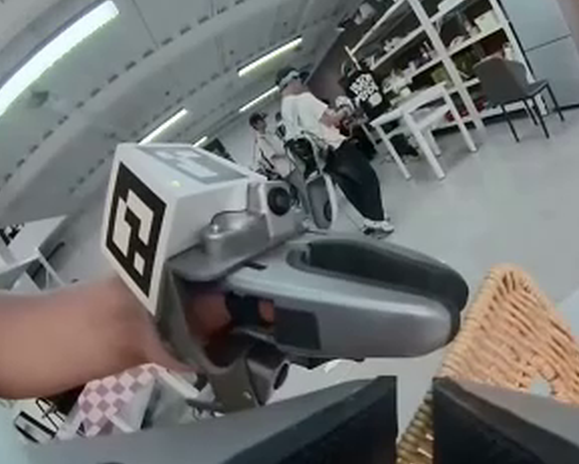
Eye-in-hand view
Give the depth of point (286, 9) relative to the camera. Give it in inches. I'd estimate 167.7 inches.
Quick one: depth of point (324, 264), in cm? Roughly 17.6 centimeters.
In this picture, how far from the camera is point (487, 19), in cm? 212.9 centimeters from the camera.
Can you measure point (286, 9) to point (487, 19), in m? Estimated: 3.208 meters.
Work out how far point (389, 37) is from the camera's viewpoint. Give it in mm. I'd say 4193 millimeters.
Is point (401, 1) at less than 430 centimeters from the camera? Yep
